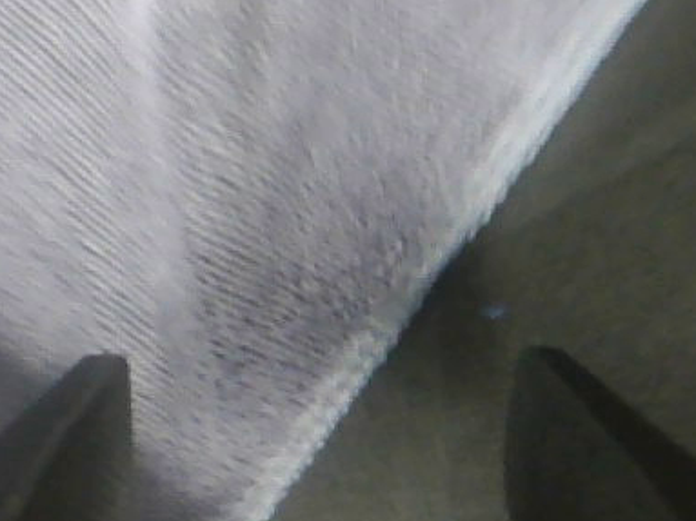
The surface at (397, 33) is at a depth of 0.12 m.
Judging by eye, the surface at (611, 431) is 0.10 m from the camera.
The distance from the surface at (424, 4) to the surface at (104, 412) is 0.07 m.
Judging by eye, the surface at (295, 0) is 0.12 m from the camera.
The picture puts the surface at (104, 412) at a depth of 0.11 m.
